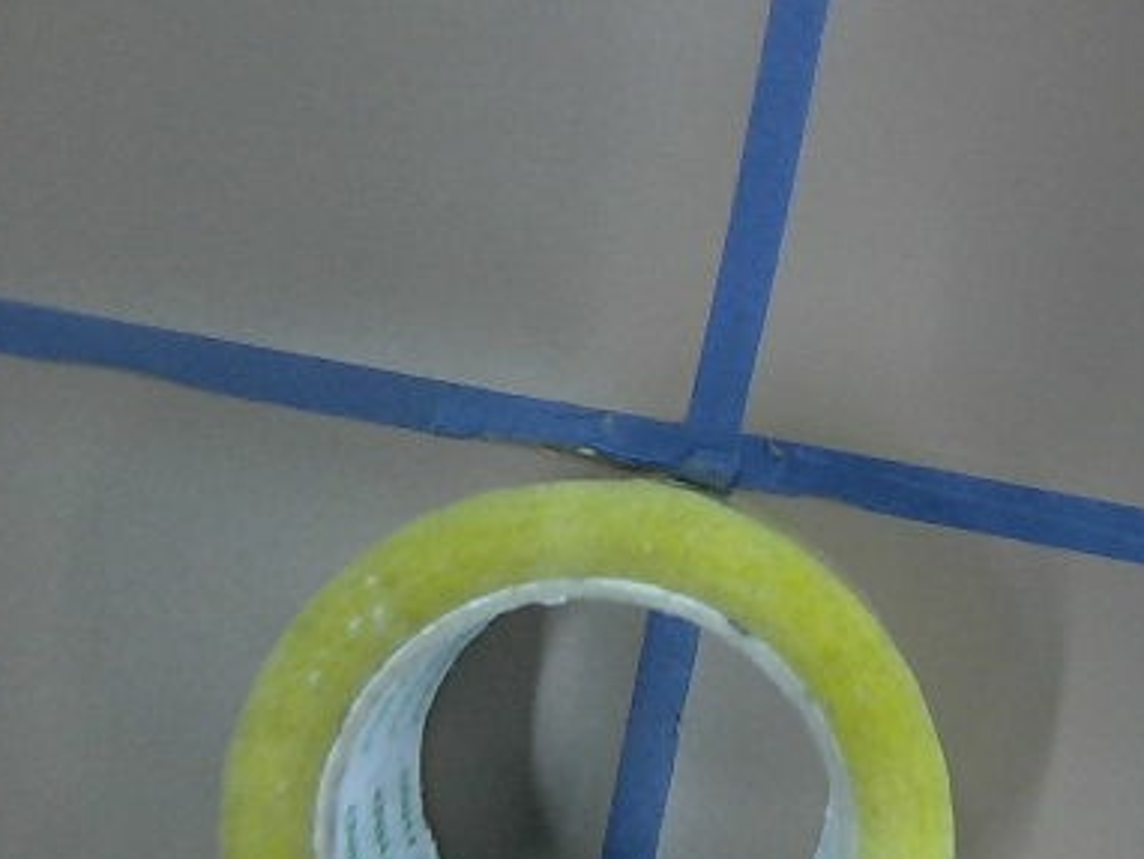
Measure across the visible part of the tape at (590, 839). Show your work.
Real size ≈ 11.3 cm
Endpoints: (226, 839), (950, 839)
Size in the image = 950 - 226 = 724 px
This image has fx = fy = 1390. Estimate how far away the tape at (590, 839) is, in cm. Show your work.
Distance = focal length × real size / size in the image = 1390 × 11.3 / 724 = 21.7 cm
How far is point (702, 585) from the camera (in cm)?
21.0
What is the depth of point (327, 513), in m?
0.263
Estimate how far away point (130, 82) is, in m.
0.259
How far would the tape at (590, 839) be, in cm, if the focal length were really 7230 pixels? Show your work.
Distance = focal length × real size / size in the image = 7230 × 11.3 / 724 = 112.8 cm
